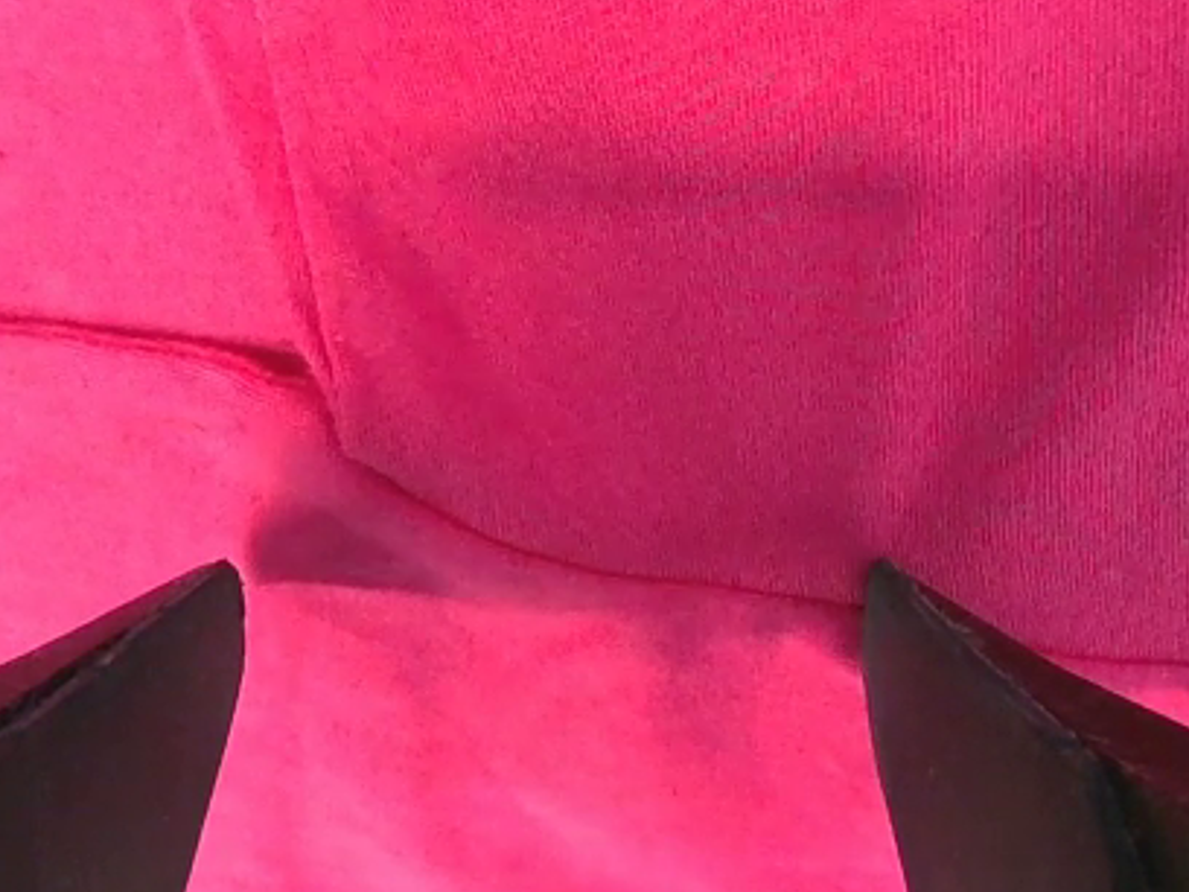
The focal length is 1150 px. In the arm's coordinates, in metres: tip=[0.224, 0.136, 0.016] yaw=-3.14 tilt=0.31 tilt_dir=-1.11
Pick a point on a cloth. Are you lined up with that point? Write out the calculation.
Cloth: pixel (555, 211)
Going straight down, the gripper lands at: (552, 577)
Error right in the picture ≈ 0.001 m
Error up in the picture ≈ 0.052 m
Picture right, in the arm's axes = (cos(yaw), sin(yaw)) = (cos(-3.14), sin(-3.14)) = (-1.000, -0.002)
Picture up, in the arm's axes = (-sin(yaw), cos(yaw)) = (0.002, -1.000)
Move = error right × picture right + error up × picture up = 0.001 × (-1.000, -0.002) + 0.052 × (0.002, -1.000) = (-0.001, -0.052) m
Target = tip + move = (0.224, 0.136) + (-0.001, -0.052) = (0.223, 0.084) m
Length of the move = √((-0.001)² + (-0.052)²) = 0.052 m
Lined up (within 0.02 m)? 0.052 ≥ 0.02, so no
